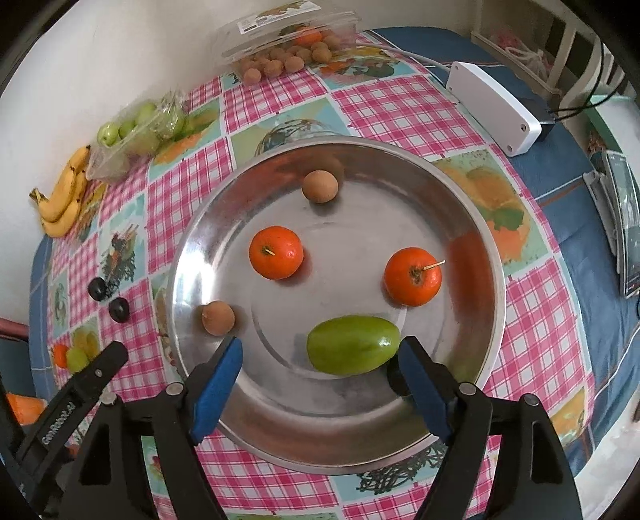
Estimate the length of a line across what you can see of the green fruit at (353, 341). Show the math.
Actual size ≈ 3.6 cm
Edges: (353, 315), (353, 375)
Size in the image = 375 - 315 = 60 px
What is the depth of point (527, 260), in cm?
14.7
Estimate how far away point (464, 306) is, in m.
0.145
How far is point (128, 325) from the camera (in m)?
0.207
